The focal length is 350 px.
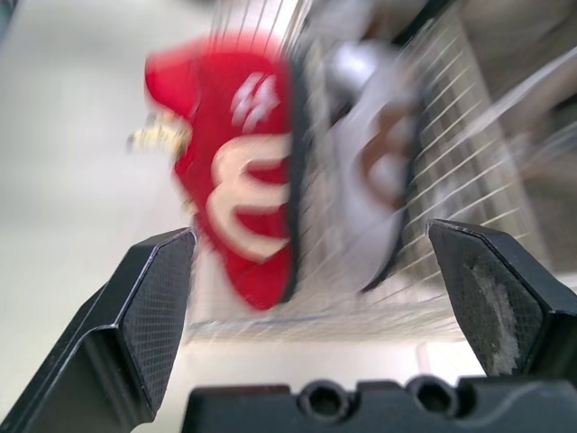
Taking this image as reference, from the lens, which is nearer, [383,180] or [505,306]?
[505,306]

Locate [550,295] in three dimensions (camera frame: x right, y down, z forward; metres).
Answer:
(0.047, 0.013, 0.062)

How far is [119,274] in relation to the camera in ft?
0.227

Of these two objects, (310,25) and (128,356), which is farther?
(310,25)

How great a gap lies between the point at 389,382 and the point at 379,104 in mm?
168

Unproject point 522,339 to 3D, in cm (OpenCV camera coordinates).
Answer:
(4.4, 2.2, 6.5)

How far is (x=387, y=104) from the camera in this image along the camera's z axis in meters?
0.195

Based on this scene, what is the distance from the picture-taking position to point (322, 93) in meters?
0.203

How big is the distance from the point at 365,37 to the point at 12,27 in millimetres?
360

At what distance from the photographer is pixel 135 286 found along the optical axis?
0.066 m

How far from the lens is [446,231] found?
95 mm

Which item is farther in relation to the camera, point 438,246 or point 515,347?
point 438,246

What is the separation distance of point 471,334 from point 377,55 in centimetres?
17.0

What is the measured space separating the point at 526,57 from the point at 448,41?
45mm

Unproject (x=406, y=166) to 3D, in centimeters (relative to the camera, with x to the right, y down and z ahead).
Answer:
(6.8, -3.2, 20.3)

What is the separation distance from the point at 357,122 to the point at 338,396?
16.5cm

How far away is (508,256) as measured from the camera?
0.234 ft

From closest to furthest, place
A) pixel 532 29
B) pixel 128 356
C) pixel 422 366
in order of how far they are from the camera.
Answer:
pixel 128 356, pixel 532 29, pixel 422 366

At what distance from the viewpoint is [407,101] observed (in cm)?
20.0

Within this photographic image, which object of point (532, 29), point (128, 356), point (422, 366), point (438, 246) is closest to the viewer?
point (128, 356)

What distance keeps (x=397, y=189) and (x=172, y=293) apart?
0.504 feet

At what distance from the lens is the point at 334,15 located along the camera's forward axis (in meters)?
0.209

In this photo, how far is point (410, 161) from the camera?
0.206m
